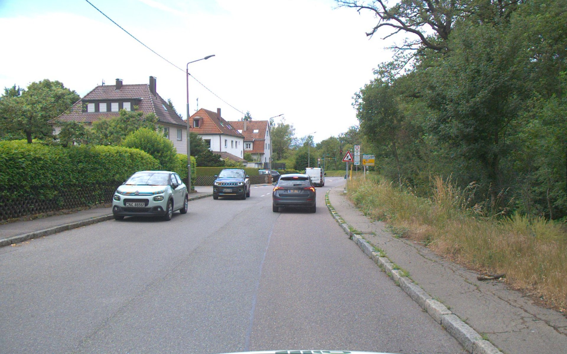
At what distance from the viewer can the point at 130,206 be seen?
14109 millimetres

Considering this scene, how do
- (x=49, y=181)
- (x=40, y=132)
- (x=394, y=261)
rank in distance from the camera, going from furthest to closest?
1. (x=40, y=132)
2. (x=49, y=181)
3. (x=394, y=261)

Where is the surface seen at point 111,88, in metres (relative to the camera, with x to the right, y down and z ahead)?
(-20.65, -9.50, 55.61)

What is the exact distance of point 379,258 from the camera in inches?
334

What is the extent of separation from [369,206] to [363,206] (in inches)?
19.1

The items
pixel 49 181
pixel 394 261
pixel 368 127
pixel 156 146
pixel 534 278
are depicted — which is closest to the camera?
pixel 534 278

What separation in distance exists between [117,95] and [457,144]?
46.8 m

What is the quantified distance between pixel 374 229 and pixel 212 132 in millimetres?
63347

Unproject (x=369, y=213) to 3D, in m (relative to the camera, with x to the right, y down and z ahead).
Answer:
(2.75, 1.28, 16.11)

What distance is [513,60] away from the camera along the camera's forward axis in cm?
1519

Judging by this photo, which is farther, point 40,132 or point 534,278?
point 40,132

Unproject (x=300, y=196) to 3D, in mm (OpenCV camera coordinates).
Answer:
(470, 812, 17797)

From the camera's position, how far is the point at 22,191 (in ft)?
41.9

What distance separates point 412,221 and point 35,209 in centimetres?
1041

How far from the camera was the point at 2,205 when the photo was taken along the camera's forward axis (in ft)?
39.2

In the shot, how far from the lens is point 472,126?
50.6ft

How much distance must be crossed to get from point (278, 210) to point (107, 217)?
6.47 meters

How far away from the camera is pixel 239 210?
62.6 ft

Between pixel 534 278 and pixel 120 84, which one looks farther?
pixel 120 84

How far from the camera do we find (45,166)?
1379cm

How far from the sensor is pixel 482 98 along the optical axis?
14339 millimetres

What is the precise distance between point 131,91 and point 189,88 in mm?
27978

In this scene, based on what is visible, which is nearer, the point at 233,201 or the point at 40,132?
the point at 40,132
